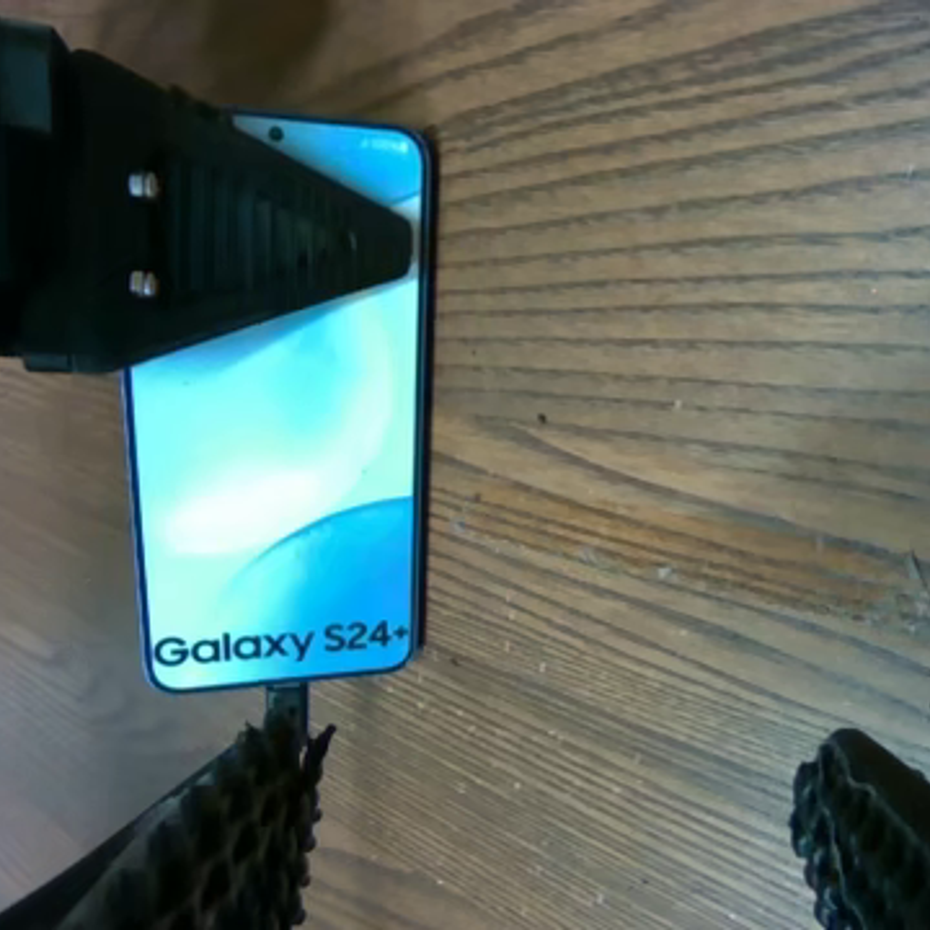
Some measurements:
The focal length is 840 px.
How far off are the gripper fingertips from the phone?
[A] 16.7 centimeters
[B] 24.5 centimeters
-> A
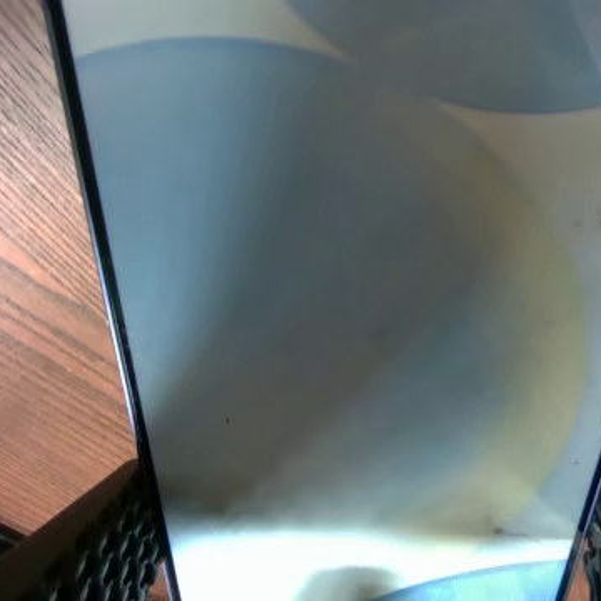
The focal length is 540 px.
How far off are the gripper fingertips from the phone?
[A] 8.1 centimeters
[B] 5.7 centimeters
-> B
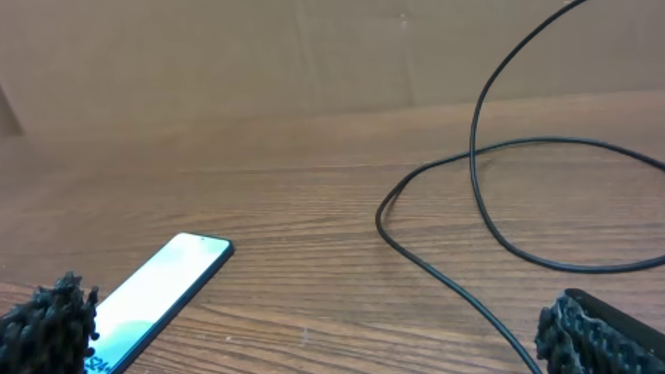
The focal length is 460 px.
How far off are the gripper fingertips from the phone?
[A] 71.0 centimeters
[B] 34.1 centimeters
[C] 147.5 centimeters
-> B
